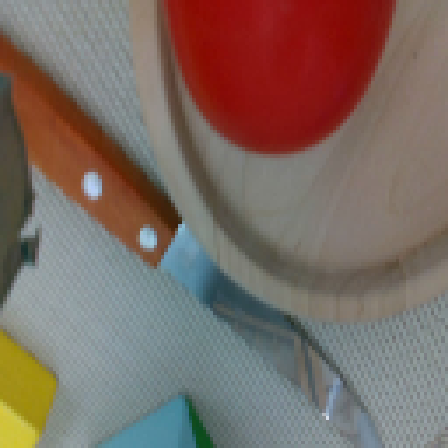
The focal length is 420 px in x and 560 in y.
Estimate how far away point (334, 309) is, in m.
0.137
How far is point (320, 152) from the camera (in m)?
0.129
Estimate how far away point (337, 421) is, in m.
0.168
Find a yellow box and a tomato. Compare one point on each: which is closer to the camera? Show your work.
Yellow box: pixel (26, 390), depth ≈ 15.9 cm
Tomato: pixel (271, 75), depth ≈ 8.4 cm
Compare the depths: 8.4 < 15.9
Closer to the camera: tomato
